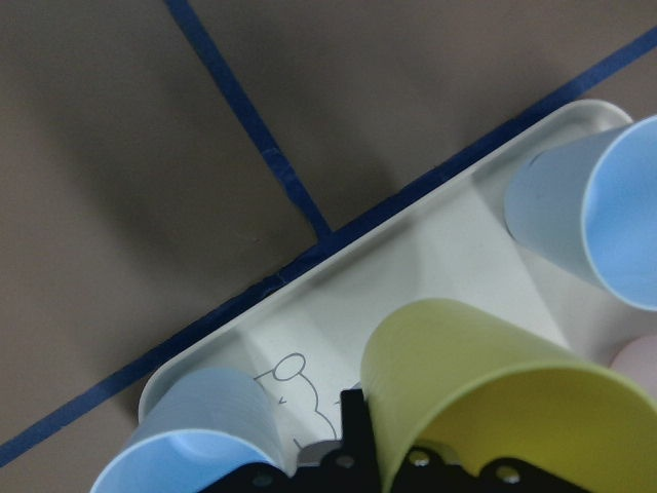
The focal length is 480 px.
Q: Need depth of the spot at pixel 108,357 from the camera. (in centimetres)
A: Looks like 26.2 centimetres.
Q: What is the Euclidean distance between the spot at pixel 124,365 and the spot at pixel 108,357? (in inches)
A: 0.4 inches
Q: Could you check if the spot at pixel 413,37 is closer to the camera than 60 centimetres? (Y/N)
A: Y
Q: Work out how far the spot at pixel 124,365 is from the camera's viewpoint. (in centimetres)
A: Roughly 26.4 centimetres from the viewpoint.
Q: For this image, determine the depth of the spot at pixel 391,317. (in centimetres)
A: It's 19.6 centimetres away.
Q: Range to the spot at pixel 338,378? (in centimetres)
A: About 27.4 centimetres from the camera.
